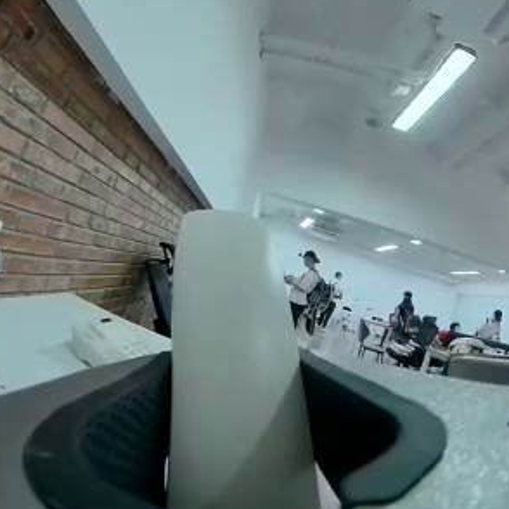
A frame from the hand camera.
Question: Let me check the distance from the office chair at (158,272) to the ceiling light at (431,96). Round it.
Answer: 2.58 meters

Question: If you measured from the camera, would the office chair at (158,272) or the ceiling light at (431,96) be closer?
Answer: the office chair

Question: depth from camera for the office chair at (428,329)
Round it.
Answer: 3.37 meters

